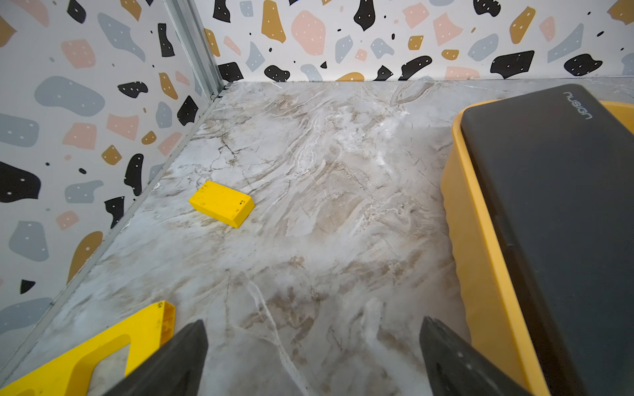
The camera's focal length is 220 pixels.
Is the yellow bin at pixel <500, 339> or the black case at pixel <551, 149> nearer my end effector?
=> yellow bin
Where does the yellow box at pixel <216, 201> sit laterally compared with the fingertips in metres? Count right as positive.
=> -0.098
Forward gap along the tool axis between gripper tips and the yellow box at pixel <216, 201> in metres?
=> 0.142
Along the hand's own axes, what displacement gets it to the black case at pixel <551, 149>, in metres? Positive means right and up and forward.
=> (0.140, 0.057, 0.069)
